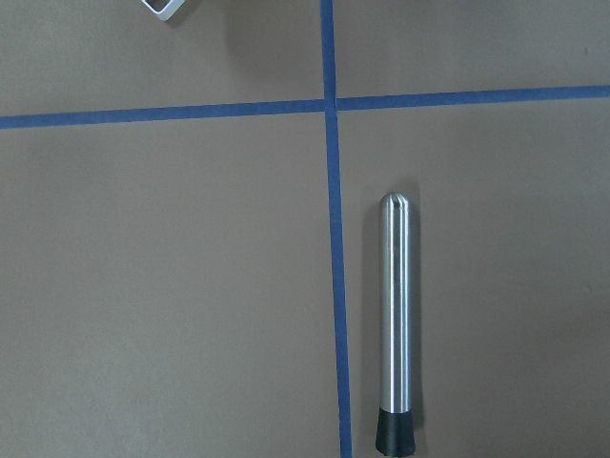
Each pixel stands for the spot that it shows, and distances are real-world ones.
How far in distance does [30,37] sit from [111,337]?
25.2 cm

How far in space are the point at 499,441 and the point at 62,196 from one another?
42.2cm

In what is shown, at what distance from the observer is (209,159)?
0.361m

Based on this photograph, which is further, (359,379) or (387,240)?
(359,379)

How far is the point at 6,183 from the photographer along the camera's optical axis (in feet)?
1.195

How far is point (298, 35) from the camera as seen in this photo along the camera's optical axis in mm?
352

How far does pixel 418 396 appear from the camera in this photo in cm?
37.5

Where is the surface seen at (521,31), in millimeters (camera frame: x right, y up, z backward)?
(171, 159, -350)

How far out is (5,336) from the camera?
0.375 meters

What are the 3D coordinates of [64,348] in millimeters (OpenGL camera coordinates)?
(-205, -99, -375)

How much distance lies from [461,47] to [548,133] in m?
0.098

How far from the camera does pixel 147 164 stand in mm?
362

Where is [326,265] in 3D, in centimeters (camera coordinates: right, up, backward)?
(1.7, -2.8, -36.7)

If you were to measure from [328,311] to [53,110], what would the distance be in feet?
0.911

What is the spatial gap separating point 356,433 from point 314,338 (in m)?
0.091

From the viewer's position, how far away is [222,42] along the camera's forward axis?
0.353 meters

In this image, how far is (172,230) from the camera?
0.366m

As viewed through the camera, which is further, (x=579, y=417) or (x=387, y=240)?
(x=579, y=417)

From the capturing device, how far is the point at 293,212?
364 mm

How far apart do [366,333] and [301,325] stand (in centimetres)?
5.5
